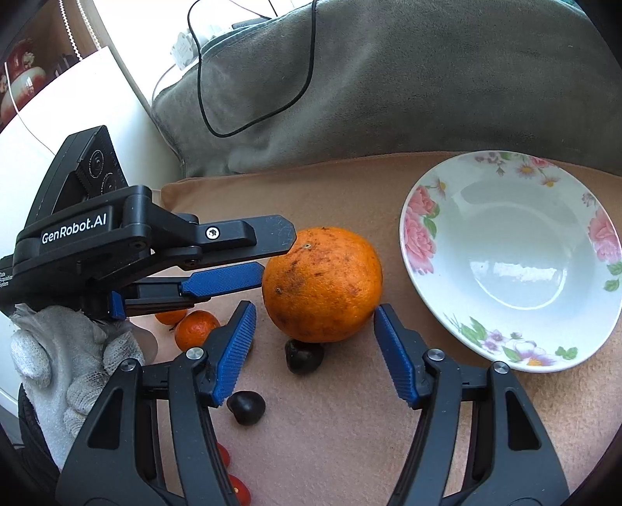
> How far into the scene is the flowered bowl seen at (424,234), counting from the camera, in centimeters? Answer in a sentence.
In camera coordinates, the flowered bowl seen at (424,234) has a depth of 14.4 cm.
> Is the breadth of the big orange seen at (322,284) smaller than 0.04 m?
no
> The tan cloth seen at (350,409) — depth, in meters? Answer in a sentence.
Seen from the camera, the tan cloth seen at (350,409) lies at a depth of 0.112 m.
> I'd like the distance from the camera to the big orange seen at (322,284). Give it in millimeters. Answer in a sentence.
The camera sees the big orange seen at (322,284) at a depth of 113 mm.
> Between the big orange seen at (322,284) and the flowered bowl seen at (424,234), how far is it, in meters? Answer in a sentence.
The straight-line distance between the flowered bowl seen at (424,234) and the big orange seen at (322,284) is 0.079 m.
